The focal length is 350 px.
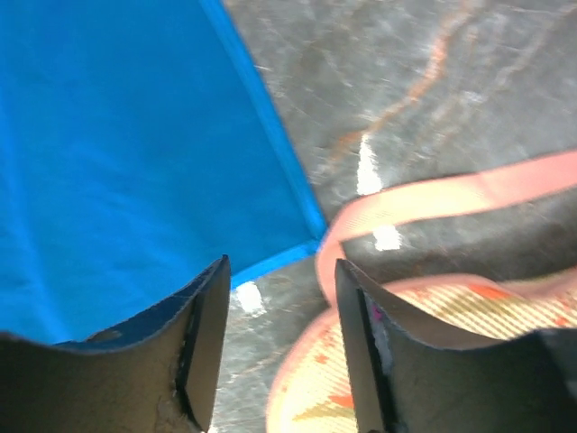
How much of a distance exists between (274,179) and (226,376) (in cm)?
14.8

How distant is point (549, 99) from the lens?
0.179 m

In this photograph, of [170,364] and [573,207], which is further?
[573,207]

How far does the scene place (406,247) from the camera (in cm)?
20.9

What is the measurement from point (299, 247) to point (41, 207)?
0.165 metres

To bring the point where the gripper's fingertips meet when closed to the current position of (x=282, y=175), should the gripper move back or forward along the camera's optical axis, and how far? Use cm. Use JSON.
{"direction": "forward", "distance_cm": 5.3}

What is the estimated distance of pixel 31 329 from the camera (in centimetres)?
25.2

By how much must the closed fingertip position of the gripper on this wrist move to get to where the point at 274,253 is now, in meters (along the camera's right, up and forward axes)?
(-0.006, -0.001, 0.067)

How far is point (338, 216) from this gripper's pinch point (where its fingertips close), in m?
0.069

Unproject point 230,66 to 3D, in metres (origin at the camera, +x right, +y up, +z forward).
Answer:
(-0.030, 0.080, 0.186)

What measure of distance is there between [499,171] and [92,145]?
23.1 cm

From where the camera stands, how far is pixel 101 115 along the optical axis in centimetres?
19.9

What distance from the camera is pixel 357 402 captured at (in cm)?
10.7

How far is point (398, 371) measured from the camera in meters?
0.067

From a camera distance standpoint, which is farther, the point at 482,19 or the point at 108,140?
the point at 108,140

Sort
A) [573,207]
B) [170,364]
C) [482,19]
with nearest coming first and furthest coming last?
[170,364] < [482,19] < [573,207]

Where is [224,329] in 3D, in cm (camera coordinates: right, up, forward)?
(-2.3, -4.2, 13.0)

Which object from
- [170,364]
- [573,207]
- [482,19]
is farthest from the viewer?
[573,207]

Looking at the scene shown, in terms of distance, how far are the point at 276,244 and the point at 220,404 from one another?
138 mm

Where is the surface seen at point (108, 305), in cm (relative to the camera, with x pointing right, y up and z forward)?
(-12.2, -6.0, 23.9)

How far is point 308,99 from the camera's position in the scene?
0.618 ft

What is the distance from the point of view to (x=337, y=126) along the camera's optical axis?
0.191 meters

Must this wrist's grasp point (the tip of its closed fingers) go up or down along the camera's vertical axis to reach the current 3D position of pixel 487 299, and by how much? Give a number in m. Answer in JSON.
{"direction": "down", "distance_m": 0.021}

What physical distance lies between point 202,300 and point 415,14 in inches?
6.59

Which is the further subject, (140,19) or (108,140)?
(108,140)

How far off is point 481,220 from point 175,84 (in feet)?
0.617

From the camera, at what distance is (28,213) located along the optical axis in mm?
223
